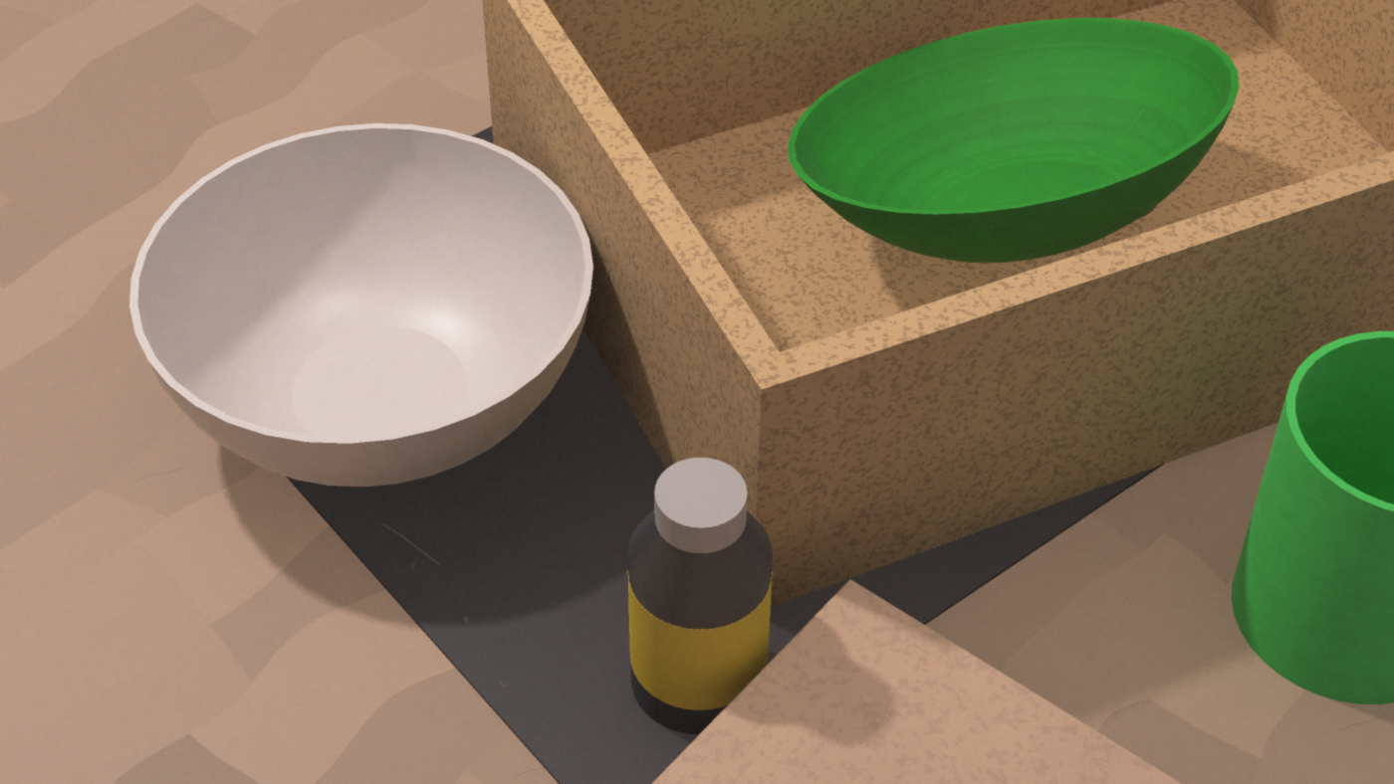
When you look at this picture and think about how far things are from the camera, which would you say is nearer, point (x=746, y=125) or point (x=1140, y=442)? point (x=1140, y=442)
I want to know how far the bottle seen at (x=697, y=596) is from the camera. ~732 millimeters
What's the camera's distance to point (x=660, y=93)? ~971 millimeters
Along the viewing direction, how far away is the bowl seen at (x=363, y=300)? ~922 millimeters
I need to know: is point (x=1043, y=169) over 1200 millimeters from the camera? no
How far back from the lens is point (x=786, y=305)? ~928 millimeters
